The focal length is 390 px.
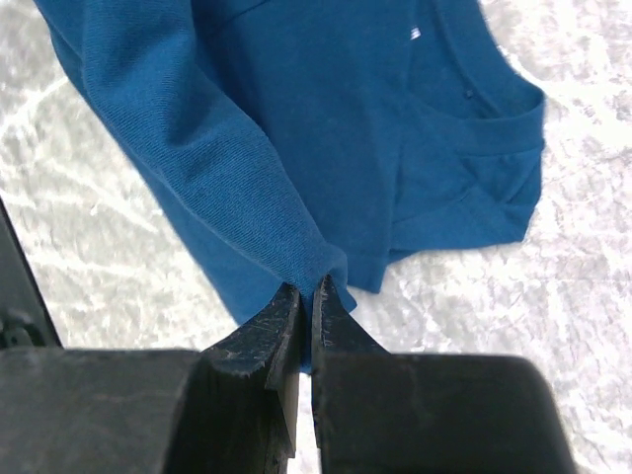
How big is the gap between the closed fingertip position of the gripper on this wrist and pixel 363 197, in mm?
118

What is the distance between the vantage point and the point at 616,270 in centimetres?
24.7

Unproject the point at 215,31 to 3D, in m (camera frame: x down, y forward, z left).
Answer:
(-0.129, 0.243, 0.068)

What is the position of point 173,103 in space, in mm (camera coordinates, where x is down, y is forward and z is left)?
(-45, 133, 52)

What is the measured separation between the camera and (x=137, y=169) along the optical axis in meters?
0.279

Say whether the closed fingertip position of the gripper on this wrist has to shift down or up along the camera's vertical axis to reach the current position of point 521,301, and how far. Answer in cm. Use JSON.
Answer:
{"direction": "down", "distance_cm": 2.6}

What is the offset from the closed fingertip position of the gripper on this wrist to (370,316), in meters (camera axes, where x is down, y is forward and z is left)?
(0.039, 0.126, -0.039)

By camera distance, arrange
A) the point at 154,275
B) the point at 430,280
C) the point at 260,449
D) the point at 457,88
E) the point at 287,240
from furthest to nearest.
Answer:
the point at 154,275 > the point at 430,280 > the point at 457,88 > the point at 287,240 > the point at 260,449

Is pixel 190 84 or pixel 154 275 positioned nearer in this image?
pixel 190 84

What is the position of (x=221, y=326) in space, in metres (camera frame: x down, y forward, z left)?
(0.069, 0.293, 0.077)

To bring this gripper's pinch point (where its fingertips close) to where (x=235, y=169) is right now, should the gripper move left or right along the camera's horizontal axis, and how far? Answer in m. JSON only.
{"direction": "left", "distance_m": 0.025}

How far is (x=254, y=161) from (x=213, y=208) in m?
0.022

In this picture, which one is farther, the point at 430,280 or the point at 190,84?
the point at 430,280

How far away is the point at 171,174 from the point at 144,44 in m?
0.049

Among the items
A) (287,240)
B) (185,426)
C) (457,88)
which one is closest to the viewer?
(185,426)

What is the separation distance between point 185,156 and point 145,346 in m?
0.229

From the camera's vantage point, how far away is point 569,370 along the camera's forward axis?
263 millimetres

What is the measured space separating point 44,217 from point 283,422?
0.311 meters

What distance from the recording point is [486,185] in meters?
0.241

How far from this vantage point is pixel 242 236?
0.442ft

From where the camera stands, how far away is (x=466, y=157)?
0.792 feet

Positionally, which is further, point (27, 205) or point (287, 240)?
point (27, 205)

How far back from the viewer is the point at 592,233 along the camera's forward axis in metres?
0.245

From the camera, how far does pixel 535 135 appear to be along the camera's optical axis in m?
0.230

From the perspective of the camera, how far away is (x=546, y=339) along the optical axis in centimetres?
26.1

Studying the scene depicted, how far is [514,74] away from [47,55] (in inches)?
12.49
